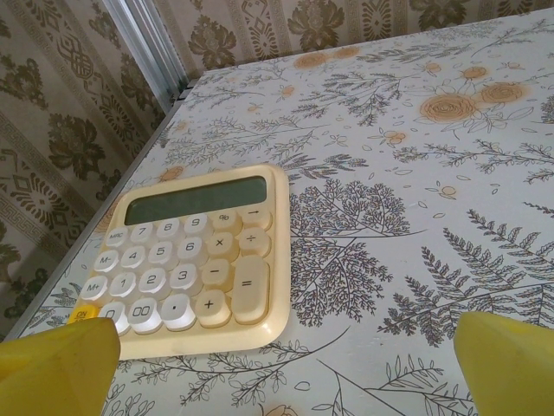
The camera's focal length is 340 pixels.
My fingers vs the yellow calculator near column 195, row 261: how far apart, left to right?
left: 5 cm
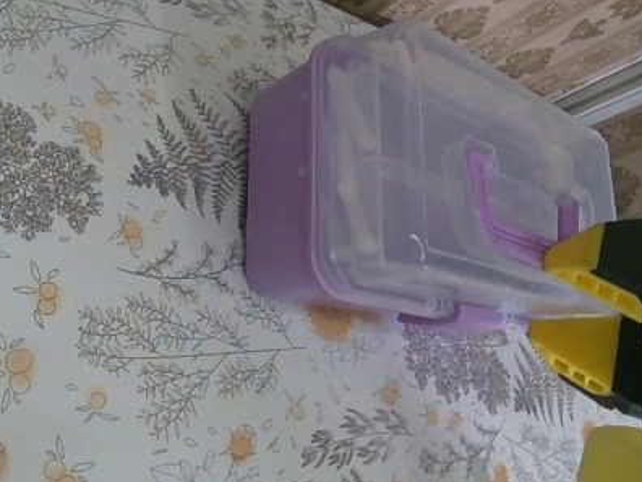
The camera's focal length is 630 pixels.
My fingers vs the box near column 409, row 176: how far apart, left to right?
right: 8 cm
